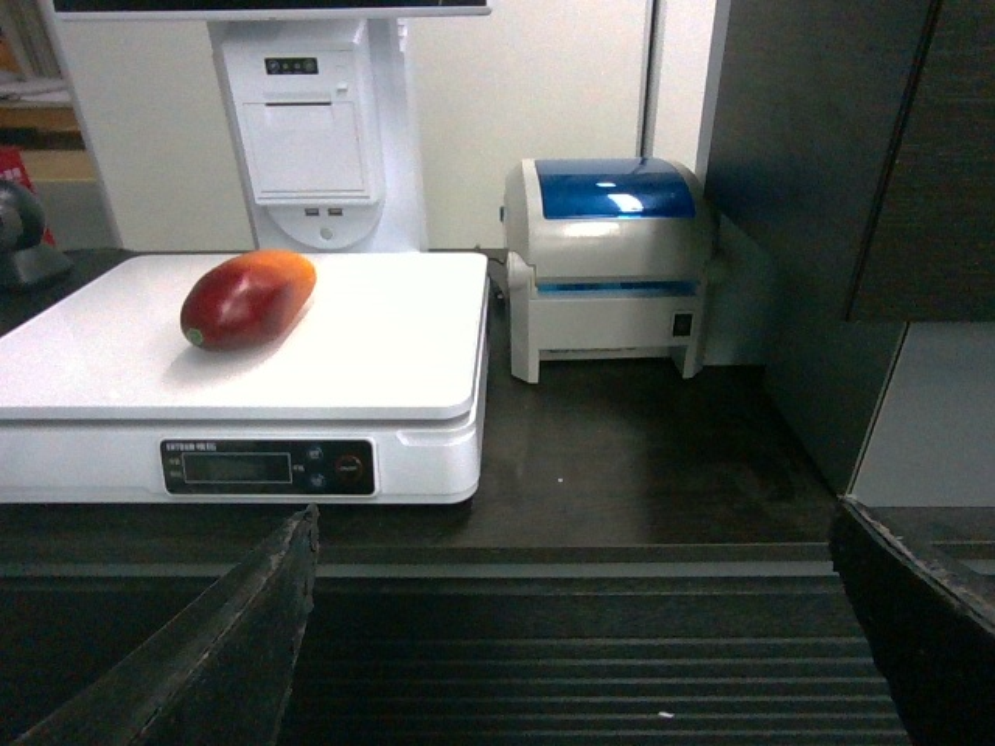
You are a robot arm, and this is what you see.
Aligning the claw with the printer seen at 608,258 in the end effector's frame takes 62 mm right and 94 mm down.
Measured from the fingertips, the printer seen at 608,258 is 425 mm away.
